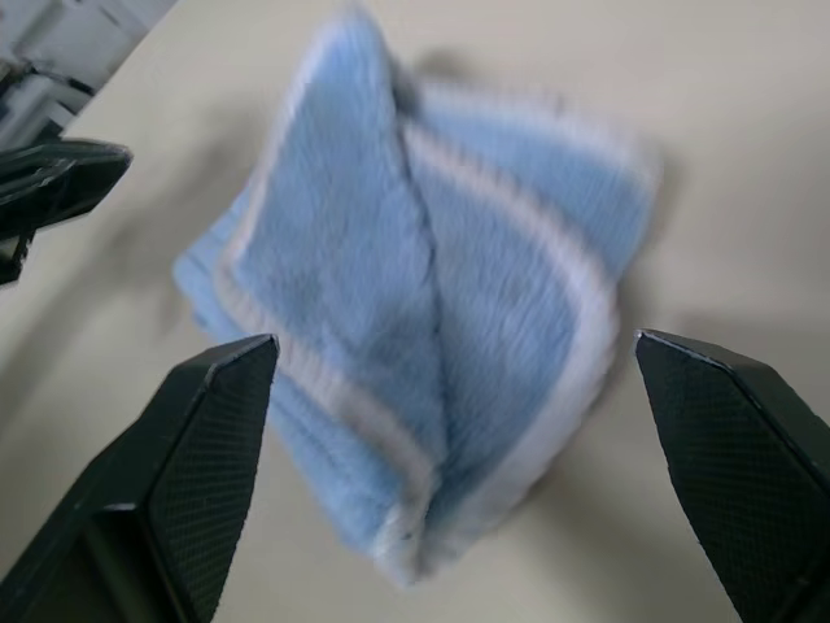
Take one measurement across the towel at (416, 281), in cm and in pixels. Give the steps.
Physical span ≈ 12.2 cm
Opposite edges: (299, 468), (530, 102)
Span in pixels = √((530 − 299)² + (468 − 102)²) = 433 px
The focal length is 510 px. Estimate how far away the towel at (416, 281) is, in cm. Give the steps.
Depth = focal length × physical span / span in pixels = 510 × 12.2 / 433 = 14.4 cm
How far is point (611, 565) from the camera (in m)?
0.097
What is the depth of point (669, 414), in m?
0.088
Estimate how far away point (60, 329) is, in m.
0.317
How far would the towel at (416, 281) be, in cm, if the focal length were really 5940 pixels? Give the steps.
Depth = focal length × physical span / span in pixels = 5940 × 12.2 / 433 = 167.4 cm
